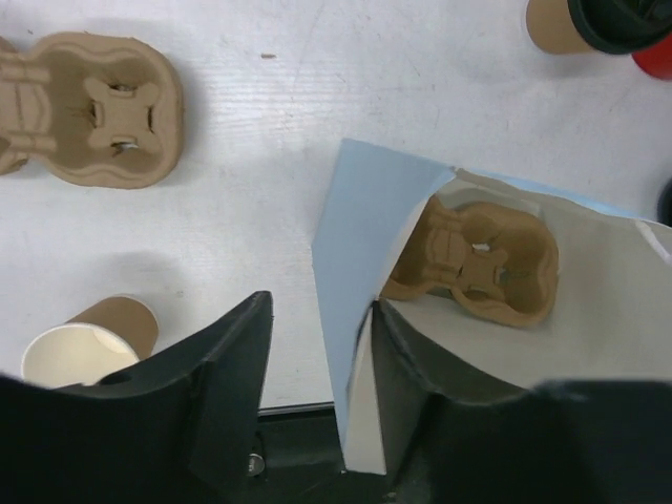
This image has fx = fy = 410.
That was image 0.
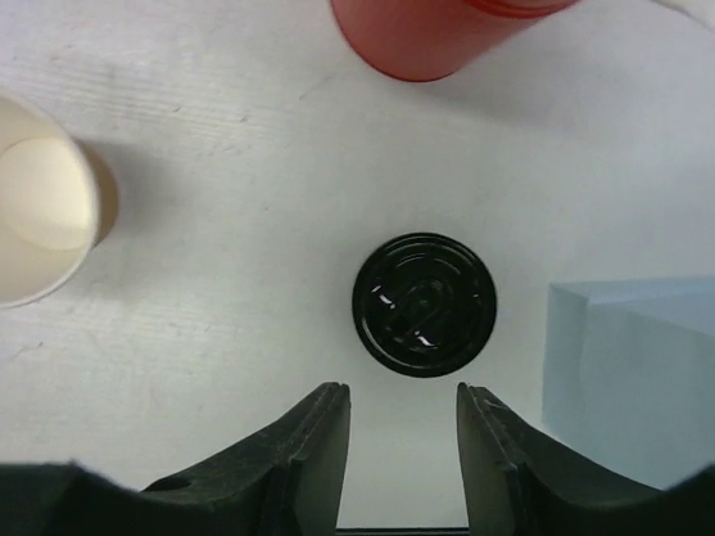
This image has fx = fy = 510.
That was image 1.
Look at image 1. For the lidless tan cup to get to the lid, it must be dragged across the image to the right.
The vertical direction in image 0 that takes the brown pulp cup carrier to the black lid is up.
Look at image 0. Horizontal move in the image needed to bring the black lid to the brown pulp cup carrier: left.
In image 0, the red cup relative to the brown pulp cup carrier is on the right.
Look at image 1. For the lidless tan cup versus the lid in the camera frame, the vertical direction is up.
